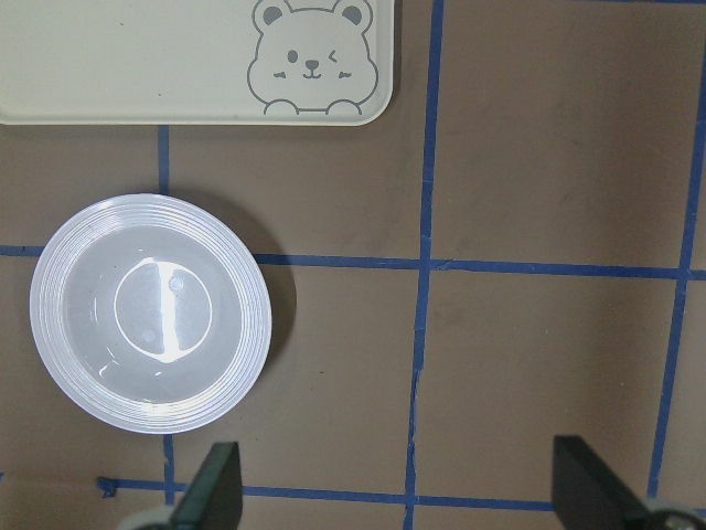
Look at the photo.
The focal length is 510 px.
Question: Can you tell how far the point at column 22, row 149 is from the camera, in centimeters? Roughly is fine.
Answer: Maybe 48 centimeters.

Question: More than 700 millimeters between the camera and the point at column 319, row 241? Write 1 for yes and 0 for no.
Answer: 0

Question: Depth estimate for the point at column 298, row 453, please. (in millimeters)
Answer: Around 514 millimeters.

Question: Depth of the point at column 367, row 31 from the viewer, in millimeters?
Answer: About 447 millimeters from the camera.

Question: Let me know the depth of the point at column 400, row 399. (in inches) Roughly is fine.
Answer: The camera is 20 inches from the point at column 400, row 399.

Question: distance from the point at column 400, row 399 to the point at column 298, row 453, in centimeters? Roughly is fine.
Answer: Best guess: 12 centimeters.

